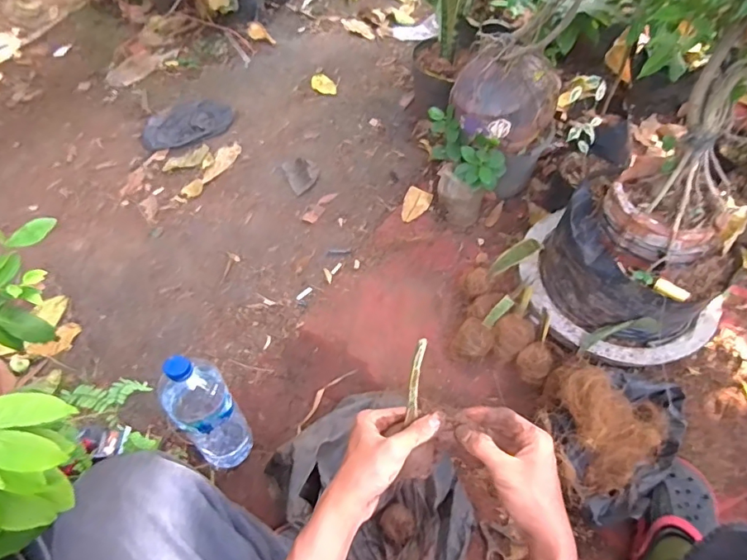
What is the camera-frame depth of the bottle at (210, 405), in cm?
73.7
